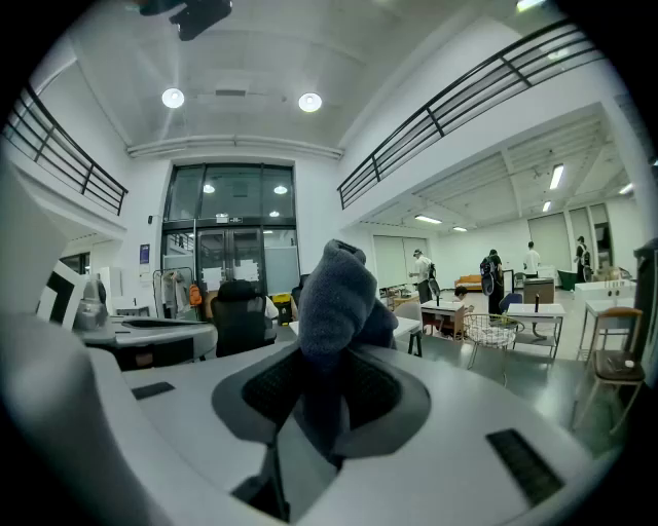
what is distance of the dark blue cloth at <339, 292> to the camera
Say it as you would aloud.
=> eight centimetres
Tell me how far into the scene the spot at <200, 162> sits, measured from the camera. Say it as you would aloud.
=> three hundred four centimetres
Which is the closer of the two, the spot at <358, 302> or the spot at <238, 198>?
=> the spot at <358, 302>
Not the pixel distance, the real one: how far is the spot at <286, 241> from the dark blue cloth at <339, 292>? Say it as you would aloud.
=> four hundred seventeen centimetres
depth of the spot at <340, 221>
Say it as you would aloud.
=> four hundred twenty-eight centimetres
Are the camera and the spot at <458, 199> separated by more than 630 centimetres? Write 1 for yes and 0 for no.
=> 0
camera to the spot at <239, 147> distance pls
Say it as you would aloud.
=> three hundred twenty-four centimetres
